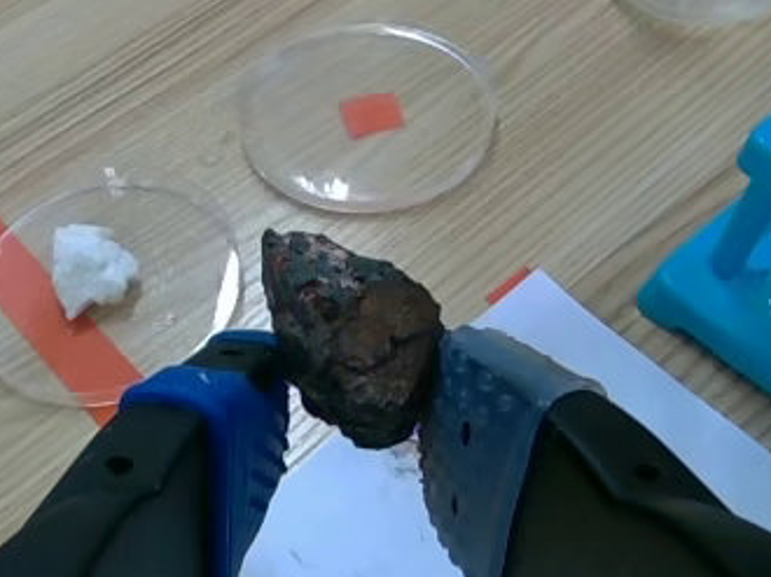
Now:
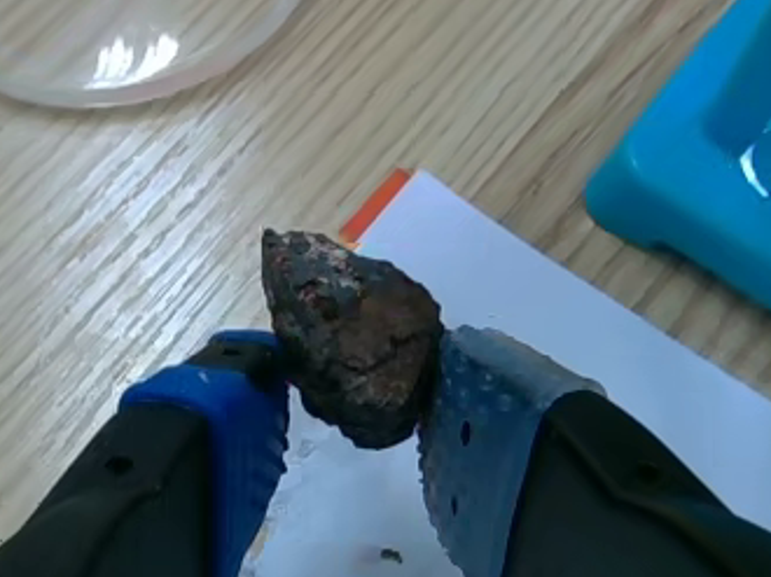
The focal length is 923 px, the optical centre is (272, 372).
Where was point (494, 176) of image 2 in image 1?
[583, 278]
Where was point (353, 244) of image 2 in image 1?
[494, 306]
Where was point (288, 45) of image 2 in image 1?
[467, 190]
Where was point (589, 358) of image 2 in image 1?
[626, 385]
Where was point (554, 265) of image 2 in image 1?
[613, 333]
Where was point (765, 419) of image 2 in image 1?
[727, 431]
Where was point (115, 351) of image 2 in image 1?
hidden
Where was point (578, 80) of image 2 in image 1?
[643, 231]
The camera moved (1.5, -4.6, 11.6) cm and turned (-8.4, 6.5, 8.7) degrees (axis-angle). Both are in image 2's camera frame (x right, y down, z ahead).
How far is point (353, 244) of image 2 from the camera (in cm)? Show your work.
Match in image 1: (494, 306)
Lens distortion: small
Without the rotation = (494, 306) rotated by (8.4, -6.5, -8.7) degrees = (367, 145)
Disparity in y = 145 - 244 = -99 px
Pixels from centre = 145 - 372 = -227 px
Depth = (focal length × move down - pixels from centre × move ahead) / disparity = (923 × (-4.6) - (-227) × 11.6) / (-99) = (-4245.8 - (-2633.2)) / (-99) = -1612.6 / (-99) = 16.3 cm
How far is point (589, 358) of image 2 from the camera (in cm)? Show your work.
Match in image 1: (626, 385)
Lens distortion: small
Without the rotation = (626, 385) rotated by (8.4, -6.5, -8.7) degrees = (502, 206)
Disparity in y = 206 - 358 = -152 px
Pixels from centre = 206 - 372 = -166 px
Depth = (focal length × move down - pixels from centre × move ahead) / disparity = (923 × (-4.6) - (-166) × 11.6) / (-152) = (-4245.8 - (-1925.6)) / (-152) = -2320.2 / (-152) = 15.3 cm
